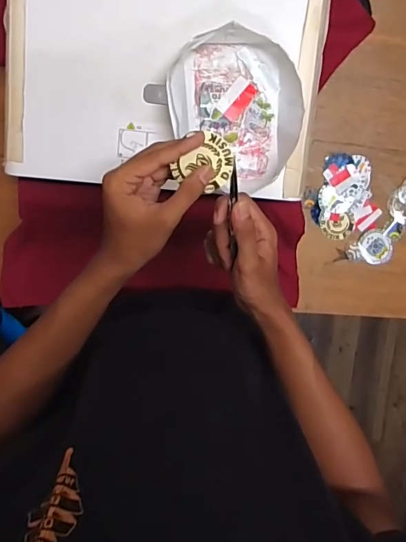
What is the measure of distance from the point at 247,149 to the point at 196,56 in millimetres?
133

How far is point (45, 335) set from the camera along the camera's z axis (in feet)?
1.403

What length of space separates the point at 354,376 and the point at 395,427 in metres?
0.287

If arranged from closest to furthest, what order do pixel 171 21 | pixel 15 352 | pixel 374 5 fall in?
1. pixel 15 352
2. pixel 171 21
3. pixel 374 5

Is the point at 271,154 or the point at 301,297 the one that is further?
the point at 301,297

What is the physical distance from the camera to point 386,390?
1.706 metres

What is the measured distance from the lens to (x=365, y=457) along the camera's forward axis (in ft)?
1.554

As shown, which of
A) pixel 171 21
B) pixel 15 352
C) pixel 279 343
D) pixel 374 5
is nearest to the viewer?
pixel 15 352

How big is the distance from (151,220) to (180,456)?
25.7cm

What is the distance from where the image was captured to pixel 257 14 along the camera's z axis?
21.06 inches

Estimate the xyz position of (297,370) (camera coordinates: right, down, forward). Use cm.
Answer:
(10.4, 10.8, 47.6)

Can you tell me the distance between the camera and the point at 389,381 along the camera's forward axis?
169.6 cm

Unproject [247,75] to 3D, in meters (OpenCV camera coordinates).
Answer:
(0.058, -0.252, 0.540)

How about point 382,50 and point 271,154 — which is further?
point 382,50

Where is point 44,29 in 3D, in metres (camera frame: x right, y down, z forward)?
(-0.198, -0.302, 0.526)

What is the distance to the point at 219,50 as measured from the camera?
533mm

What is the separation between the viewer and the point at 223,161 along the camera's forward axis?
405mm

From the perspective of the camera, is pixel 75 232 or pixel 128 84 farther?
pixel 75 232

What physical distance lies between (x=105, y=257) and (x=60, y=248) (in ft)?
1.034

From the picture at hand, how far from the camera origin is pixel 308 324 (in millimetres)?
1585

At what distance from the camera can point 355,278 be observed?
0.787 metres

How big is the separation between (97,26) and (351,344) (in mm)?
1447

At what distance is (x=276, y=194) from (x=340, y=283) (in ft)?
0.934
